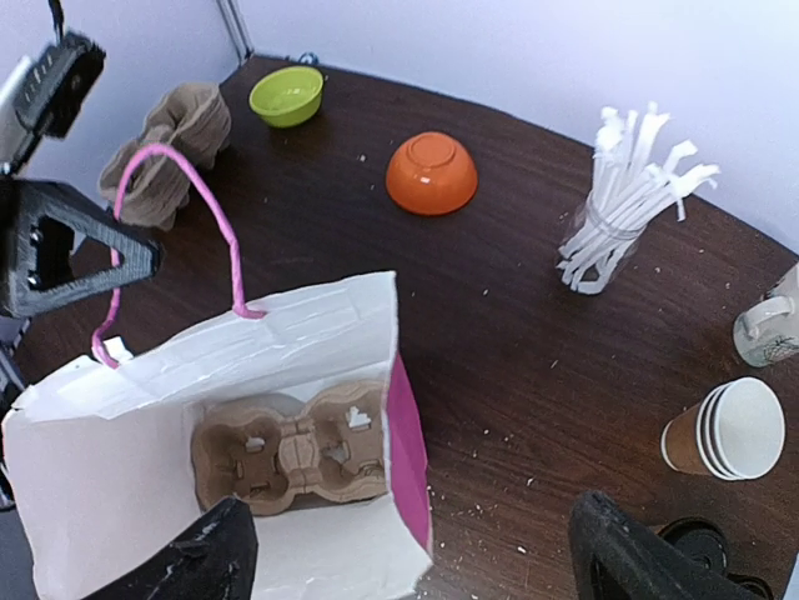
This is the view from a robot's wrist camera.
Question: x, y, z in centimetres of the mug relative to the camera (x right, y down, z forward)?
Answer: (40.0, 3.8, 35.2)

